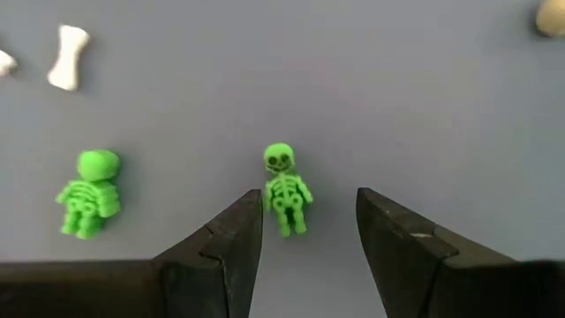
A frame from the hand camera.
For alignment with the white bone, would you move the gripper left or right? Answer: Left.
To point directly at the white bone, which way does the arm need to shift in the wrist camera view, upward or downward? Answer: Up.
Depth to the white bone, please. Answer: 11.3 centimeters.
